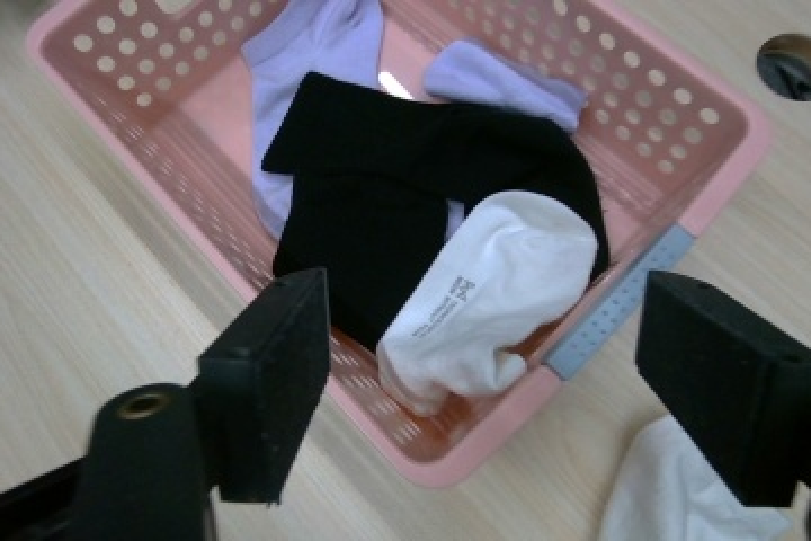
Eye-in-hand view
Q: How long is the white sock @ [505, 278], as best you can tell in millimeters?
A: 128
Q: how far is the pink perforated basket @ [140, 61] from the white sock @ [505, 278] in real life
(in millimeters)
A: 242
